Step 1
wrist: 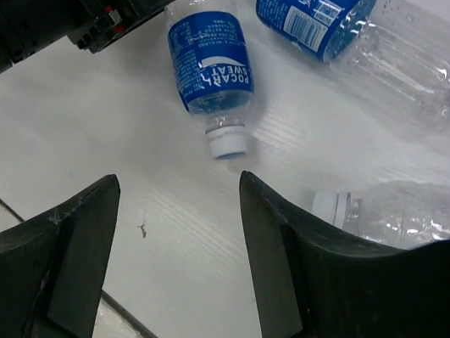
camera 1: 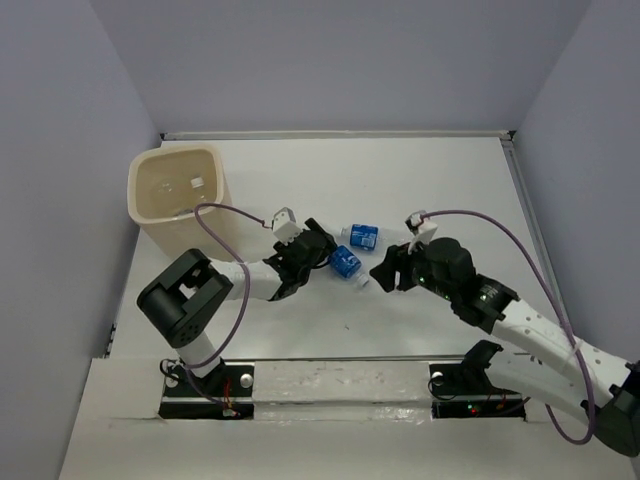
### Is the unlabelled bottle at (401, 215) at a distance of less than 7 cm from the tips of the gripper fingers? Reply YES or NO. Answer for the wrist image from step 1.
NO.

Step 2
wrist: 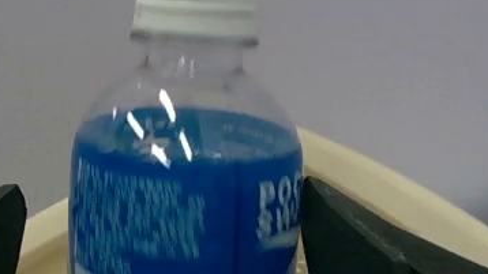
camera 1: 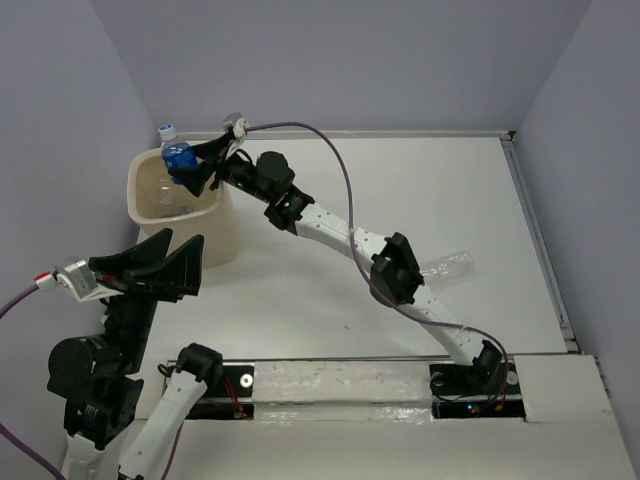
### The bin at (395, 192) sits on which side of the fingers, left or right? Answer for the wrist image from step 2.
right

